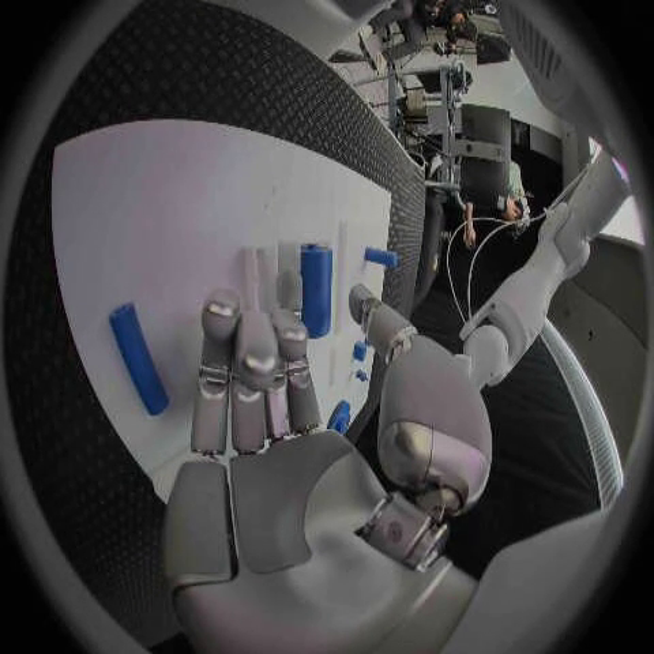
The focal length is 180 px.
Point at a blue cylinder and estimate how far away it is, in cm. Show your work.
Pixel: (316, 259)
Endpoints: (303, 292), (330, 292)
Apparent span = 330 - 303 = 27 px
Real span ≈ 2.2 cm
Distance from the camera = focal length × real span / apparent span = 180 × 2.2 / 27 = 14.7 cm
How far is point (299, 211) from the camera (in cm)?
14.2
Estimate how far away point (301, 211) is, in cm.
14.4
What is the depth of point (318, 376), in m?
0.228
